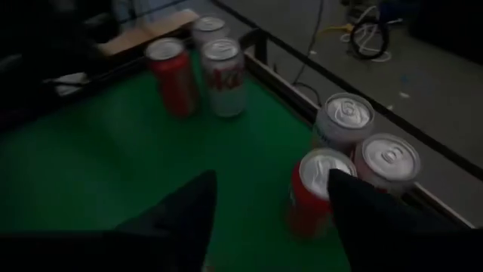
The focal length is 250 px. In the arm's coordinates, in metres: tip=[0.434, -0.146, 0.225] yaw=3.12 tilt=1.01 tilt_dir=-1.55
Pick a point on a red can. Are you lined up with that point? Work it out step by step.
Red can: at (314, 189)
Spot straight below the gripper: (262, 270)
Offset right in the image ≈ 0.050 m
Offset up in the image ≈ 0.049 m
Image right, in the arm's axes = (cos(yaw), sin(yaw)) = (cos(3.12), sin(3.12)) = (-1.000, 0.022)
Image up, in the arm's axes = (-sin(yaw), cos(yaw)) = (-0.022, -1.000)
Move = offset right * image right + offset up * image up = 0.050 * (-1.000, 0.022) + 0.049 * (-0.022, -1.000) = (-0.051, -0.048) m
New position = tip + move = (0.434, -0.146) + (-0.051, -0.048) = (0.383, -0.194) m
Length of the move = sqrt((-0.051)^2 + (-0.048)^2) = 0.070 m
Lined up (within 0.02 m)? 0.070 >= 0.02, so no
